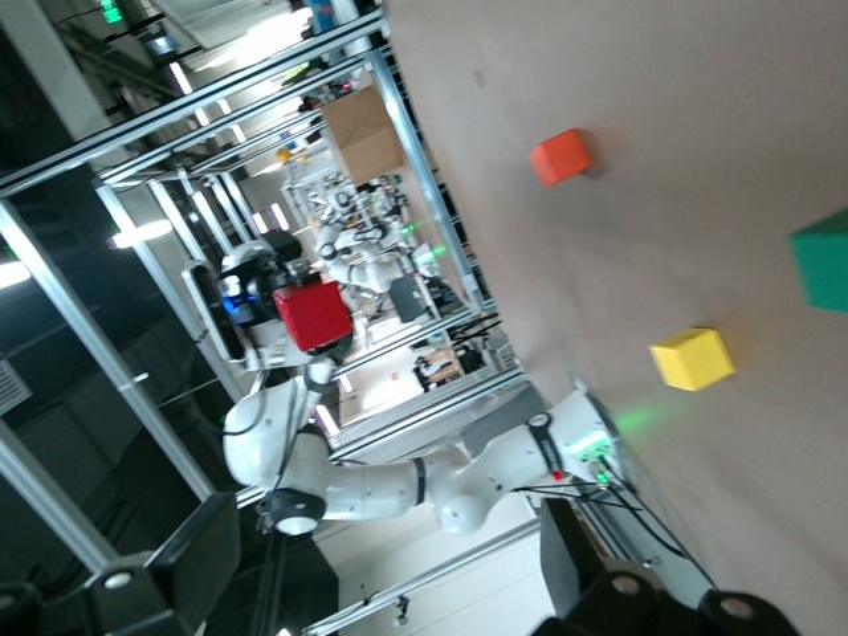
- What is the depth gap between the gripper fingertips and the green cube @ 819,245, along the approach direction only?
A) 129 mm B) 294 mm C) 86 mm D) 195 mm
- A
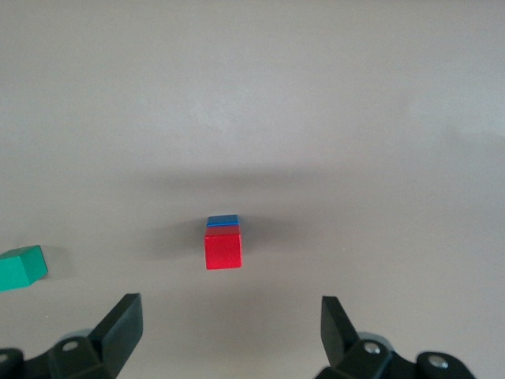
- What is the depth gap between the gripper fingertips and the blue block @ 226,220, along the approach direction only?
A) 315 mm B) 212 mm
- A
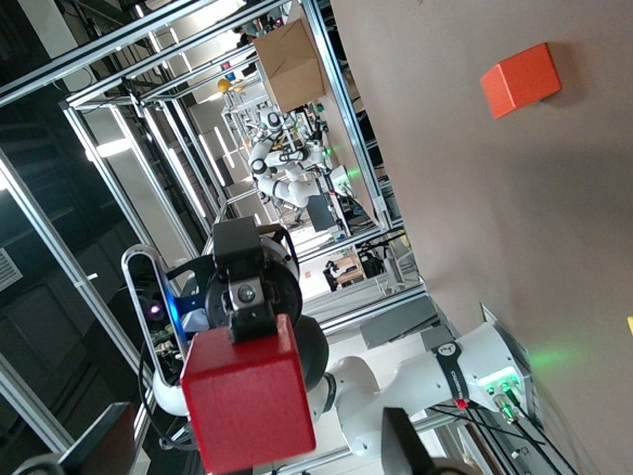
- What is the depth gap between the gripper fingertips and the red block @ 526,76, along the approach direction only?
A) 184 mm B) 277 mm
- B
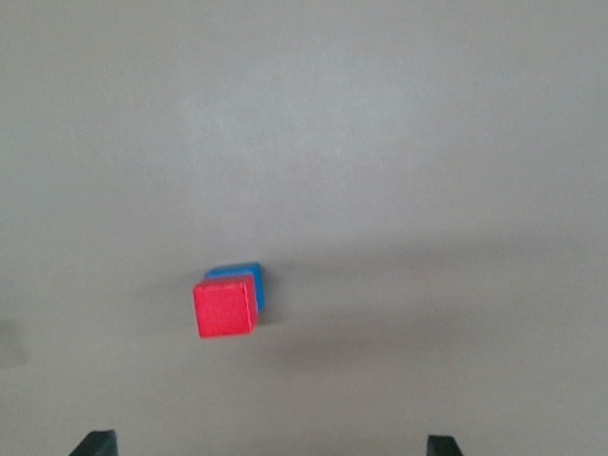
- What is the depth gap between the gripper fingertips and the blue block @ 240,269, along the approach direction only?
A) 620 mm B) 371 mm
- B
